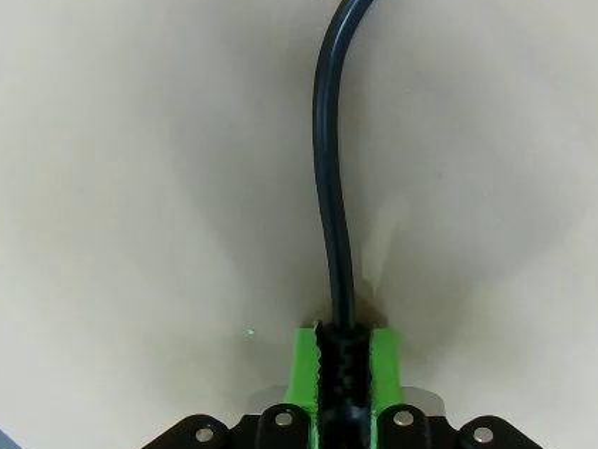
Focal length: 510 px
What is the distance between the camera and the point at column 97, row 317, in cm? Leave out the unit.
16.2
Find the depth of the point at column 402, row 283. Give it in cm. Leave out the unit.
14.8
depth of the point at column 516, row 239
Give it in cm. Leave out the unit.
14.1
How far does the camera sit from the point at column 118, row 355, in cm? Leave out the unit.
16.6
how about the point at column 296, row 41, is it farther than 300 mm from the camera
No
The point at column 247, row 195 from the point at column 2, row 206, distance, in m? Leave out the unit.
0.085
